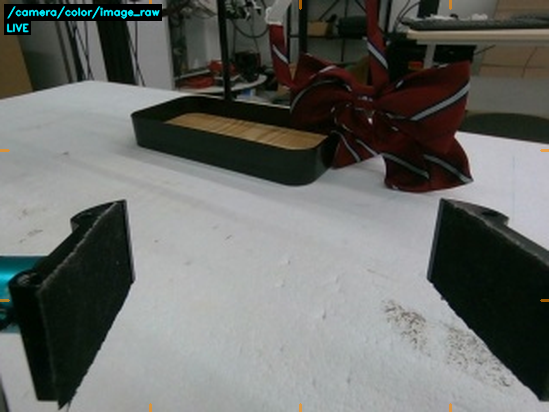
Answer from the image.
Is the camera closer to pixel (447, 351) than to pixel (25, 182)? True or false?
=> true
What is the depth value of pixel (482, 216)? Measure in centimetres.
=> 8.4 cm
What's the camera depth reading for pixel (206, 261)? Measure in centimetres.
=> 21.0 cm
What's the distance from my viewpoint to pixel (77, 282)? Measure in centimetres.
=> 7.0 cm
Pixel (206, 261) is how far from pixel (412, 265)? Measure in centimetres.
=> 11.4 cm
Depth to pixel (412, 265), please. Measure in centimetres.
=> 21.1 cm
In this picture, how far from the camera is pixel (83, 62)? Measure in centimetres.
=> 142.1 cm
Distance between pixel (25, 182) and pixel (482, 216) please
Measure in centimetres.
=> 32.9 cm
